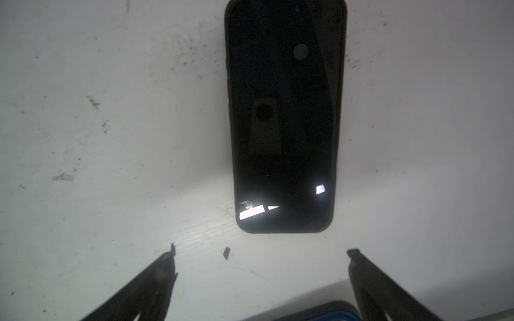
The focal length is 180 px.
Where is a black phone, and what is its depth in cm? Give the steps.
Location: (284, 37)
Endpoints: (229, 116), (339, 116)
Span in the image = 339 - 229 = 110 px
True span: about 7.9 cm
Distance from the camera = focal length * true span / span in the image = 180 * 7.9 / 110 = 12.9 cm
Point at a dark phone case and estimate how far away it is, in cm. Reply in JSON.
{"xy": [336, 143], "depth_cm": 13.4}
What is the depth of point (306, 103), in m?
0.128
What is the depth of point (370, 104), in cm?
13.1
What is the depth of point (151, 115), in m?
0.133
